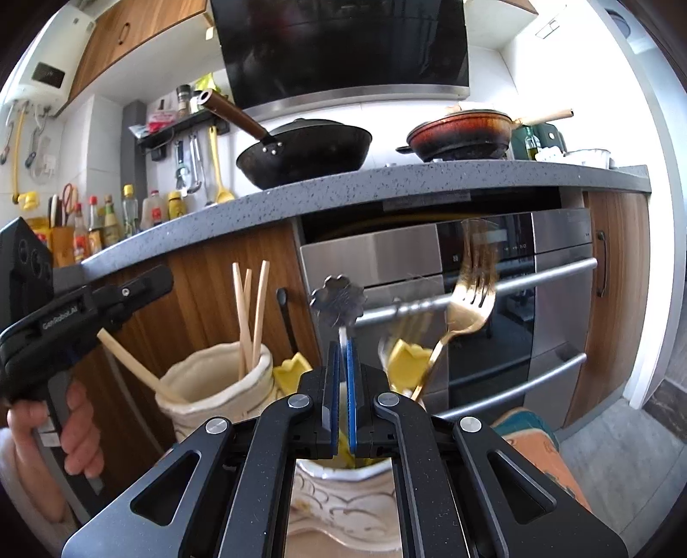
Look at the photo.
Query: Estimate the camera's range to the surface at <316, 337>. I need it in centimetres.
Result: Around 39.2 centimetres.
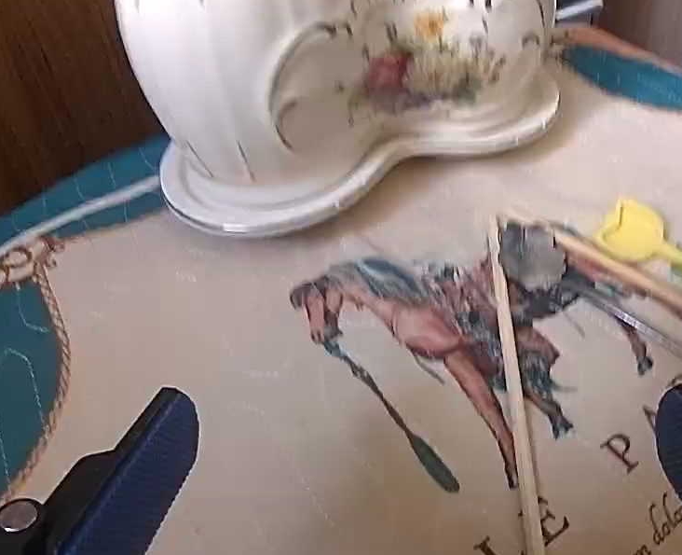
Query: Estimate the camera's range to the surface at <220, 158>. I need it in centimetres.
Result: Around 19.8 centimetres.
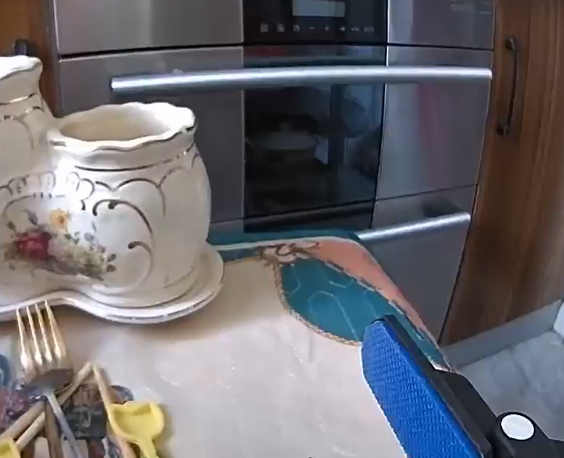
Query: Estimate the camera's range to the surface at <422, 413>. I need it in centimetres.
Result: Around 9.2 centimetres.
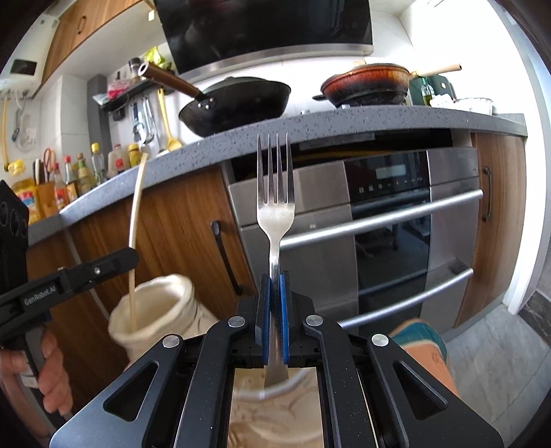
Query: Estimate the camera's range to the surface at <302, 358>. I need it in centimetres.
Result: Around 6.5 centimetres.
